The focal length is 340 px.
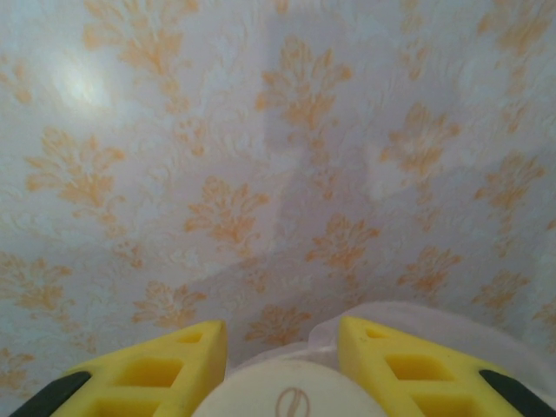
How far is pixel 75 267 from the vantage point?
9.08 inches

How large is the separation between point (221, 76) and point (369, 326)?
158mm

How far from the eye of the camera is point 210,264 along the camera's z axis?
251 millimetres

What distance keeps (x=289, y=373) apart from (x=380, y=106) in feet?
0.626

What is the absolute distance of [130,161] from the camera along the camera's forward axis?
20.3cm

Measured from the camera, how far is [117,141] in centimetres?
19.7

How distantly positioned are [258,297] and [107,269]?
114 mm

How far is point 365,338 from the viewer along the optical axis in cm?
7.7

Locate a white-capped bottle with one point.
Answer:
(291, 399)

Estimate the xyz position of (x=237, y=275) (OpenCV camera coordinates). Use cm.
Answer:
(-3.4, 5.4, 26.0)

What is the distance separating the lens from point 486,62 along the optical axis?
0.215 meters

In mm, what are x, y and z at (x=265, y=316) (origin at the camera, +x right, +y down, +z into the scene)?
(-14, 94, 287)

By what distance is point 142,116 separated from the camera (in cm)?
19.3

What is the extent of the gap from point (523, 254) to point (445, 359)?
12.21 inches

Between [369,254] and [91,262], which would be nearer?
[91,262]

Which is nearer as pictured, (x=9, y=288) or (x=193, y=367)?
(x=193, y=367)

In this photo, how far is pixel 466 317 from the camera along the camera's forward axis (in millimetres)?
343
